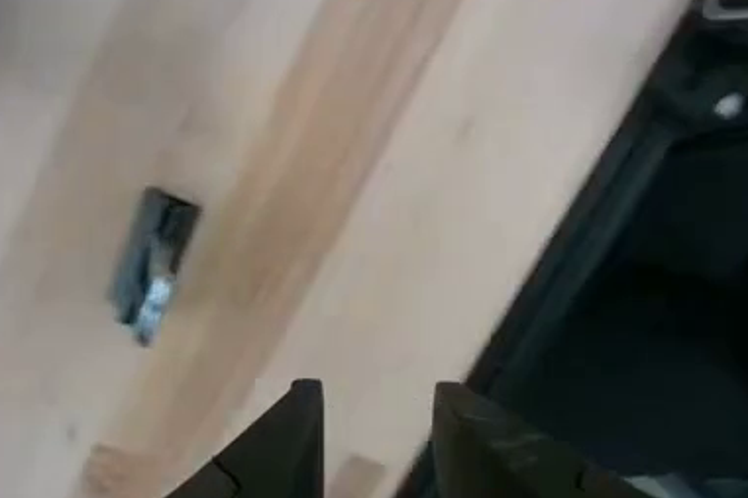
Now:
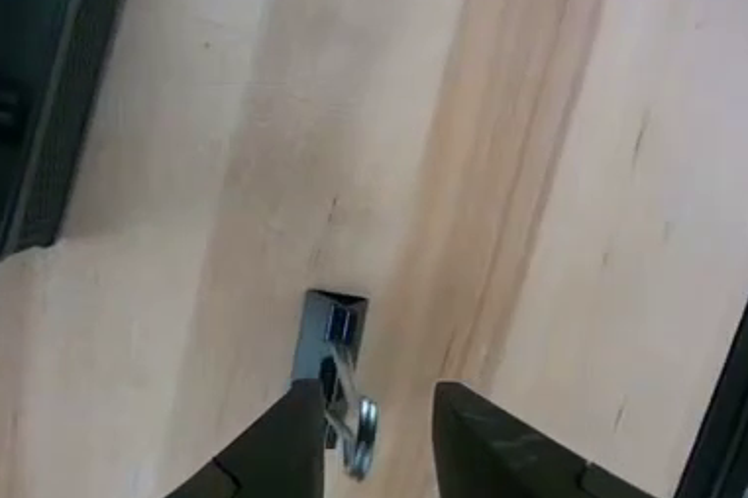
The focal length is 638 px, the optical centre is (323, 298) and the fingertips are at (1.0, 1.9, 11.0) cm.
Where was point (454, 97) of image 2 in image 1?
[316, 47]
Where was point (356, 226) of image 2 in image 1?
[205, 138]
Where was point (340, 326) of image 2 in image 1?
[166, 222]
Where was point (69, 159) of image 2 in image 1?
out of view
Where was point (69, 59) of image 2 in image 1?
out of view
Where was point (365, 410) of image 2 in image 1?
[161, 288]
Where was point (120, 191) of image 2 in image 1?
out of view
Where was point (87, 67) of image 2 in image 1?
out of view
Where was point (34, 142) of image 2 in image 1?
out of view
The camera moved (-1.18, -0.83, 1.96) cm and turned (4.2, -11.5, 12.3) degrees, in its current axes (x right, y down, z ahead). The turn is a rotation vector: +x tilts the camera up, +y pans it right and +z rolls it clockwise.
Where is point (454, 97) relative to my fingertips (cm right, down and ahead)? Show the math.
In image 1: (316, 47)
Lens distortion: small
With the camera's turn undone = (316, 47) rotated by (-4.2, 11.5, -12.3) degrees = (395, 91)
Disparity in x = 395 - 454 = -59 px
Pixels from centre = 395 - 323 = 72 px
Depth = (focal length * move right - pixels from centre * move ahead) / disparity = (638 * (-1.18) - 72 * 1.96) / (-59) = (-752.84 - 141.12) / (-59) = -893.96 / (-59) = 15.2 cm
Right of the camera = (x - centre x) * depth / focal length = (454 - 323) * 15.2 / 638 = 3.1 cm
Down from the camera = (y - centre y) * depth / focal length = (97 - 298) * 15.2 / 638 = -4.8 cm
From the fingertips = (right, down, depth) - fingertips = (3.1, -4.8, 15.2) - (1.0, 1.9, 11.0) = (2.1, -6.7, 4.2) cm
Would closing now pinch that exact spot? no
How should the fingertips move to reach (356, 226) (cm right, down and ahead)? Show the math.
In image 1: (205, 138)
Lens distortion: small
With the camera's turn undone = (205, 138) rotated by (-4.2, 11.5, -12.3) degrees = (309, 204)
Disparity in x = 309 - 356 = -47 px
Pixels from centre = 309 - 323 = -14 px
Depth = (focal length * move right - pixels from centre * move ahead) / disparity = (638 * (-1.18) - (-14) * 1.96) / (-47) = (-752.84 - (-27.44)) / (-47) = -725.4 / (-47) = 15.4 cm
Right of the camera = (x - centre x) * depth / focal length = (356 - 323) * 15.4 / 638 = 0.8 cm
Down from the camera = (y - centre y) * depth / focal length = (226 - 298) * 15.4 / 638 = -1.7 cm
From the fingertips = (right, down, depth) - fingertips = (0.8, -1.7, 15.4) - (1.0, 1.9, 11.0) = (-0.2, -3.6, 4.4) cm
Would closing now pinch that exact spot? no
